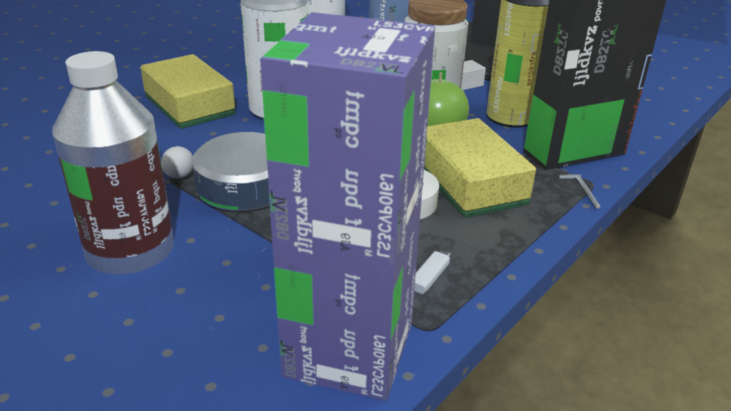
Is the hex key located at (582,185) in front of pixel (654,301), as seen from the camera?
(A) No (B) Yes
B
Which is closer to where the photo was taken from, the box located at (346,193) or the can located at (232,172)?
(A) the can (B) the box
B
does the sponge located at (477,168) exceed 40 centimetres in distance from the camera
(A) No (B) Yes
B
Find the depth of pixel (158,76).
(A) 130 centimetres (B) 72 centimetres (C) 22 centimetres (D) 39 centimetres
B
What is the distance between the box located at (346,193) and the can located at (232,172), measured point to point?
(A) 43 centimetres (B) 14 centimetres (C) 24 centimetres (D) 76 centimetres
C
How much distance separates the camera from pixel (234,317)?
(A) 208 centimetres (B) 98 centimetres (C) 439 centimetres (D) 47 centimetres
D
Find out if pixel (374,246) is farther than 90 centimetres from the camera
(A) No (B) Yes
A
